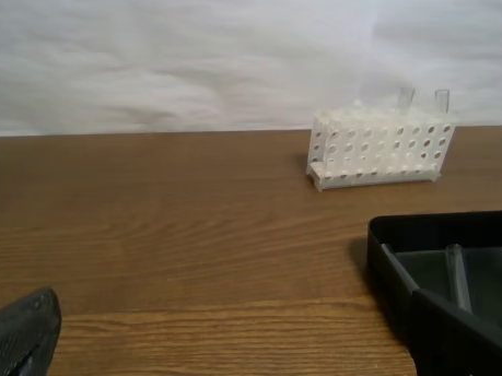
**Question:** Is the fingertip distance to the black tray at pixel (495,260) shorter than 7.4 inches? True or false?
**Answer:** False

